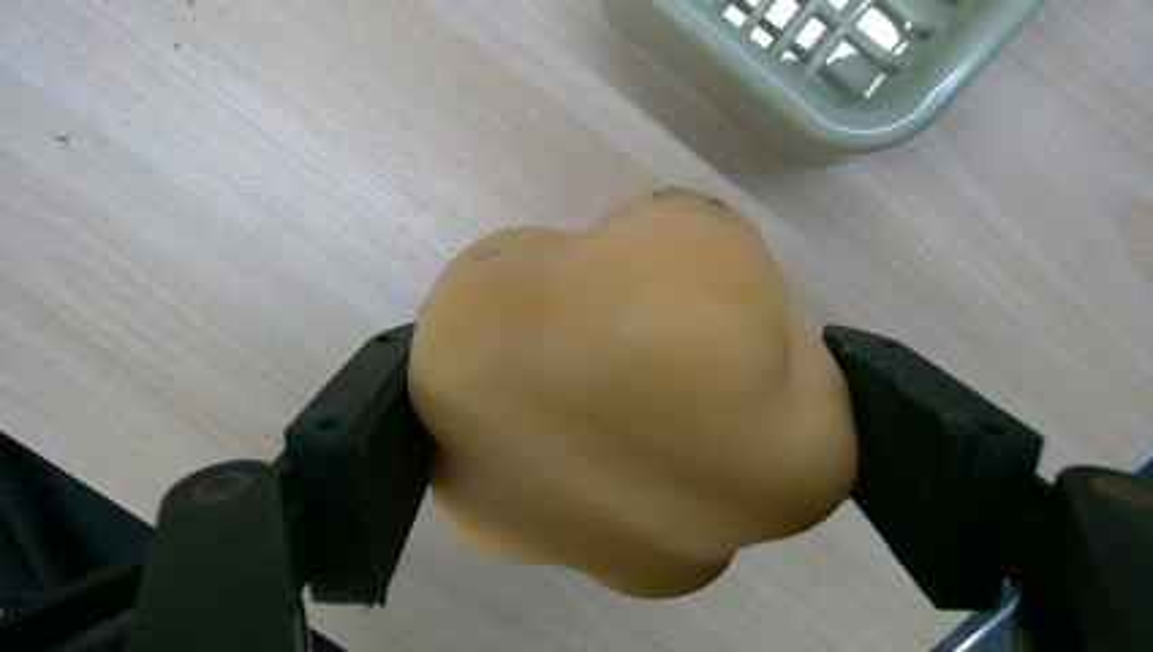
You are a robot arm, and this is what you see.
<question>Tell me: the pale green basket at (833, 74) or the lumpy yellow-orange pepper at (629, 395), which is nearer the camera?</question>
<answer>Going with the lumpy yellow-orange pepper.</answer>
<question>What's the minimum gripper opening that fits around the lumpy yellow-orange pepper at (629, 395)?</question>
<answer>roughly 59 mm</answer>
